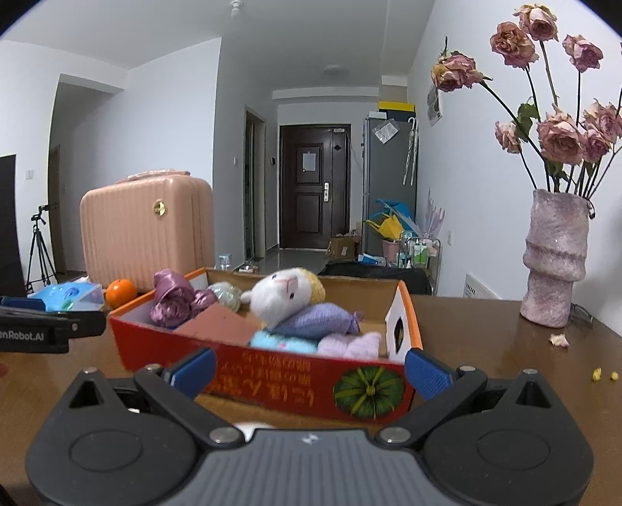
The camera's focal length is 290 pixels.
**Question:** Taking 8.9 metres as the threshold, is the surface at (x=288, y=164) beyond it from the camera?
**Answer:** No.

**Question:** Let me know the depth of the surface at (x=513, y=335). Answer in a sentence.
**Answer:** The surface at (x=513, y=335) sits about 0.37 metres away.

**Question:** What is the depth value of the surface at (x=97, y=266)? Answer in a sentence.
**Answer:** It's roughly 0.52 metres from the lens.

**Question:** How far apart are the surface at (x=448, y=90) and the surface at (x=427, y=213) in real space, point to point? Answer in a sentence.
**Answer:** That's roughly 2.14 metres.

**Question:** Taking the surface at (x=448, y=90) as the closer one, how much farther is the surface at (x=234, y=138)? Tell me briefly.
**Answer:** By about 2.75 metres.

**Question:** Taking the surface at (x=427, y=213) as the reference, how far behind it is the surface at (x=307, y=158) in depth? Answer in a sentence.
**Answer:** The gap is 2.34 metres.

